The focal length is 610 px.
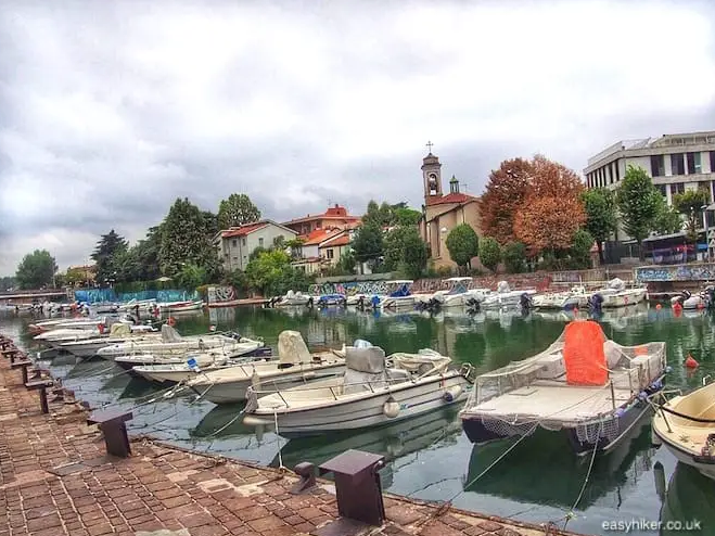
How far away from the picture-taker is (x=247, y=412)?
14364mm

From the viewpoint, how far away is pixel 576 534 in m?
6.76

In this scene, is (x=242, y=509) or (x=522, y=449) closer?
(x=242, y=509)

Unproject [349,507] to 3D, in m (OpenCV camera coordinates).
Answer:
(-0.09, 2.89, 7.34)

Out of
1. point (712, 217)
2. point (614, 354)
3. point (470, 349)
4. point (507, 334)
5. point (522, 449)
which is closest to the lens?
point (522, 449)

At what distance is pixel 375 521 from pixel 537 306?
4664 cm

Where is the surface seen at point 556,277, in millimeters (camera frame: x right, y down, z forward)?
(19305, 903, 59352)

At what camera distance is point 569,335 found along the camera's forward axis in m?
14.1

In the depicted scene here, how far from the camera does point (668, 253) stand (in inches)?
2270

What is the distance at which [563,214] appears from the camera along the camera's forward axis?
5750 centimetres

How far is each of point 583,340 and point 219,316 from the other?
186ft

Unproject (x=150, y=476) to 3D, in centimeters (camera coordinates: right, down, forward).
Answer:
(-328, 331, 961)

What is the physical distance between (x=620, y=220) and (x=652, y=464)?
2176 inches

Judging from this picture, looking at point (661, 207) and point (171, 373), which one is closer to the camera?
point (171, 373)

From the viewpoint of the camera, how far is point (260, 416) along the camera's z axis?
46.5 ft

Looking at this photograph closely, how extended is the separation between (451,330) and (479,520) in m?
33.3

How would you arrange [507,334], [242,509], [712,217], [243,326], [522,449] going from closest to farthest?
1. [242,509]
2. [522,449]
3. [507,334]
4. [243,326]
5. [712,217]

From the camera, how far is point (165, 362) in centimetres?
2371

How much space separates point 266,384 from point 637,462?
1031 cm

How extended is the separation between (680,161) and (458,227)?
82.6 feet

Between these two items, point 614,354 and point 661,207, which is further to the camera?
point 661,207

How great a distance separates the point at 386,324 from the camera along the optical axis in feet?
154

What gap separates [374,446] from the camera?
14386 millimetres
